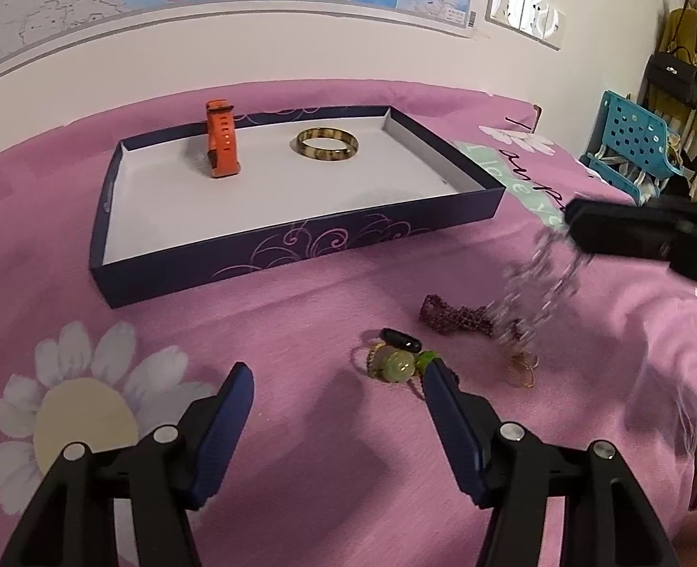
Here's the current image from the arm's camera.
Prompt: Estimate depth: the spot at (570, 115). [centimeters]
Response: 65.3 centimeters

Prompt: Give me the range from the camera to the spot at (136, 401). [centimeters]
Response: 12.6 centimeters

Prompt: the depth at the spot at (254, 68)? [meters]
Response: 0.338 meters

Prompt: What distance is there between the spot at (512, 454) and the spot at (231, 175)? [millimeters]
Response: 270 millimeters

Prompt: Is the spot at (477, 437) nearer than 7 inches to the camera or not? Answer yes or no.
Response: yes

